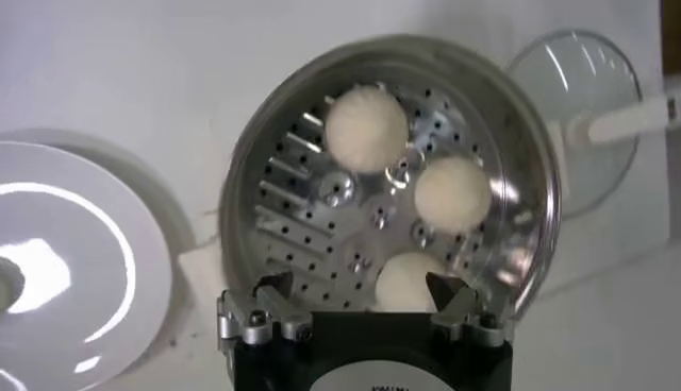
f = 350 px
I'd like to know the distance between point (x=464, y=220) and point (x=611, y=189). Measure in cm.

43.0 centimetres

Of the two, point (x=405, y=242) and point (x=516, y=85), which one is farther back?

point (x=405, y=242)

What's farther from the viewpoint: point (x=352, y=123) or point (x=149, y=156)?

point (x=149, y=156)

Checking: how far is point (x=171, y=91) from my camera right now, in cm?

42.9 centimetres

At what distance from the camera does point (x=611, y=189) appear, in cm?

59.3 centimetres

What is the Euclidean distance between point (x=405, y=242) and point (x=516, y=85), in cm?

17.9 centimetres

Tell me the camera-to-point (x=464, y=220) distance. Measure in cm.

33.5 centimetres

